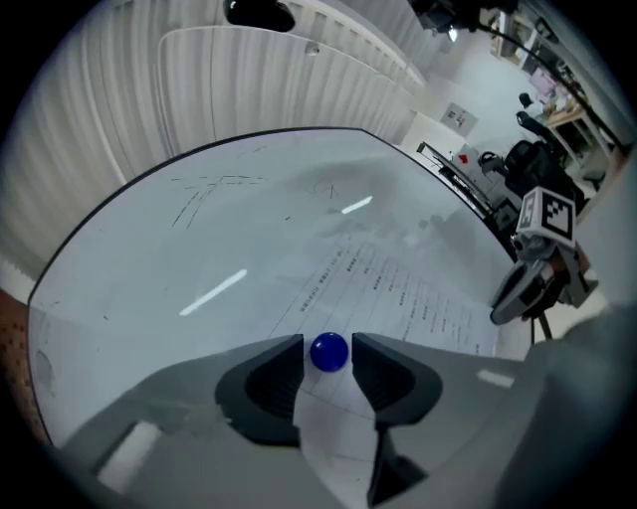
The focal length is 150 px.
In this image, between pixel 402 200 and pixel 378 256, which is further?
pixel 402 200

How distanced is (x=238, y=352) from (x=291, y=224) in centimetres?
12.6

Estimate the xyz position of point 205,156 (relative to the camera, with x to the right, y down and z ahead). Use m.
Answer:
(-0.193, -0.168, 0.188)

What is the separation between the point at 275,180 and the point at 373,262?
164 millimetres

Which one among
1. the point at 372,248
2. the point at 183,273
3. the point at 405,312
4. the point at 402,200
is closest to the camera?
the point at 183,273

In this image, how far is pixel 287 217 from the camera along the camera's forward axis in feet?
0.527

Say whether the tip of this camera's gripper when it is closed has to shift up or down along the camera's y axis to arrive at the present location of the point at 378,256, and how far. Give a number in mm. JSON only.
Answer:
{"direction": "up", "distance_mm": 53}

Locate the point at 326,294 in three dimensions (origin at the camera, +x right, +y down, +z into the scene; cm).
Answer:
(0.6, 3.4, 13.0)

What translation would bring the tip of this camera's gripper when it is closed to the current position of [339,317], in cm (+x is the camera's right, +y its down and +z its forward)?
(0.9, -0.1, 1.2)

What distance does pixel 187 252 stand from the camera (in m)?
0.118

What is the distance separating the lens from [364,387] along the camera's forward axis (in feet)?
0.238

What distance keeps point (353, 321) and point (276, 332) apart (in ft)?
0.214

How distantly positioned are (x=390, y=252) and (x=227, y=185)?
22.3 centimetres

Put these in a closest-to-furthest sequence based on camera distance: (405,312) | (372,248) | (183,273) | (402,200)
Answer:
1. (183,273)
2. (405,312)
3. (372,248)
4. (402,200)

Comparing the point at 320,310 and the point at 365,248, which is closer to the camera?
the point at 320,310

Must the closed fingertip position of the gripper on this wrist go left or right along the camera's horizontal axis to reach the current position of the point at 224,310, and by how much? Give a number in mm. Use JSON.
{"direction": "left", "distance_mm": 85}

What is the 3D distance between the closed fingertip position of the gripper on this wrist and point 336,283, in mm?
39

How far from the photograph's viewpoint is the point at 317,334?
0.112m

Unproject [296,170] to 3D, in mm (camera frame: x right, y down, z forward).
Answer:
(-36, -129, 206)

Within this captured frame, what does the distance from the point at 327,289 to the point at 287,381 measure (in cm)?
7.9

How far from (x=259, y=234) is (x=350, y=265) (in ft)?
0.320

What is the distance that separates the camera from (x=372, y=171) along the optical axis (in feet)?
0.842

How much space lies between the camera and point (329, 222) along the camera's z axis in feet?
0.558

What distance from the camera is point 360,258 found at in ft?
0.509

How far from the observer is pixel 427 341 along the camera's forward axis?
134 mm

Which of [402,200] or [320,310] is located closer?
[320,310]

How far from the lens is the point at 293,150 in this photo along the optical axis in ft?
0.770
